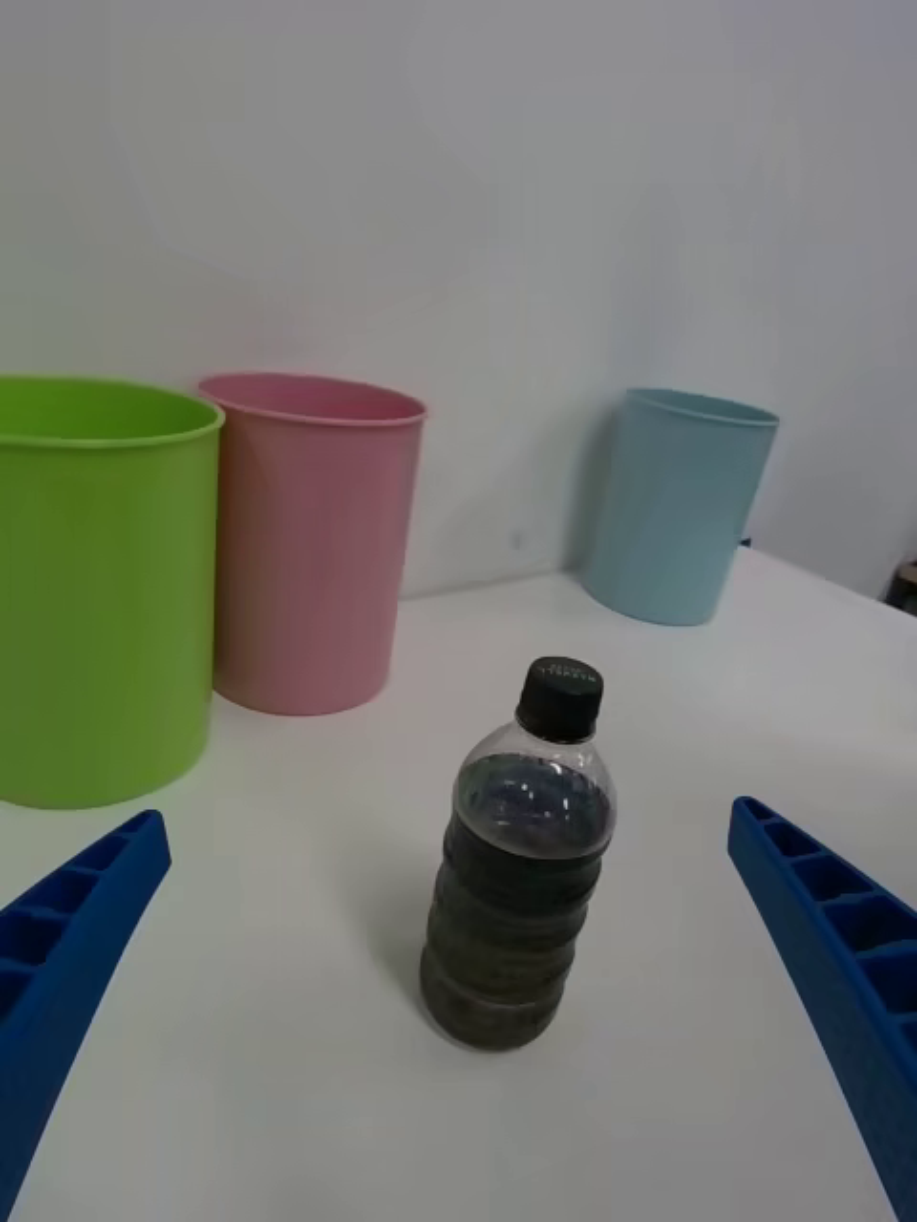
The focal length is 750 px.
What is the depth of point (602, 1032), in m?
0.354
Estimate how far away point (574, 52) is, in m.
0.615
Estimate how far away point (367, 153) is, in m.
0.555
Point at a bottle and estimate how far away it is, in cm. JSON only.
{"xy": [522, 888], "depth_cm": 29.5}
